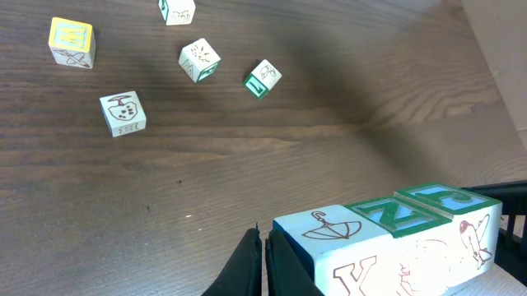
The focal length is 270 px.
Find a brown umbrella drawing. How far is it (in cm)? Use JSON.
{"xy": [341, 230], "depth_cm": 8.9}
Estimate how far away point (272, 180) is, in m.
0.32
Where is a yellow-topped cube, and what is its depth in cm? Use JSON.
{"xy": [72, 38], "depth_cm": 23.2}
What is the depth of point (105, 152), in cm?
24.8
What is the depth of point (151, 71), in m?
0.29
